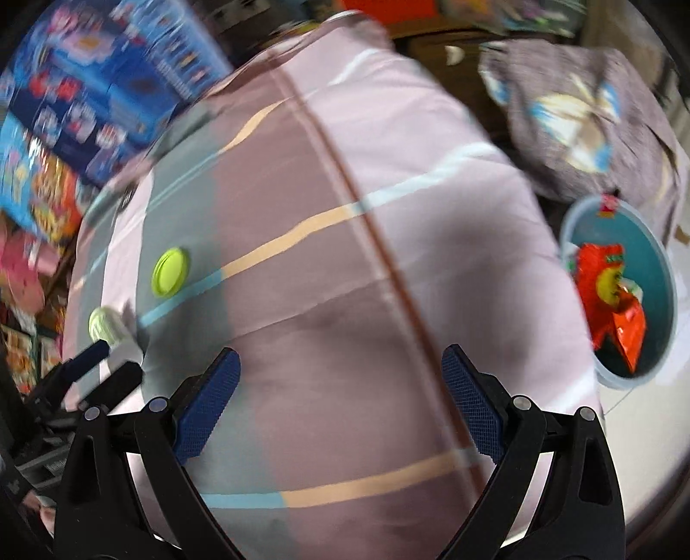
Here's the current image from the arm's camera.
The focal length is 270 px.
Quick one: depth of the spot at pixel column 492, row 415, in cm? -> 6.4 centimetres
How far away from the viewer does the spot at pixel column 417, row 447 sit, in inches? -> 5.5 inches
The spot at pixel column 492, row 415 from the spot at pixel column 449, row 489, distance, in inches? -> 4.4 inches
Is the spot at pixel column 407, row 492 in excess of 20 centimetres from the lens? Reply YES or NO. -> NO
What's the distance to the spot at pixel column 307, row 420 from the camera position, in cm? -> 16.6 centimetres
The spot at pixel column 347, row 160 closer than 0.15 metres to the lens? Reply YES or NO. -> NO
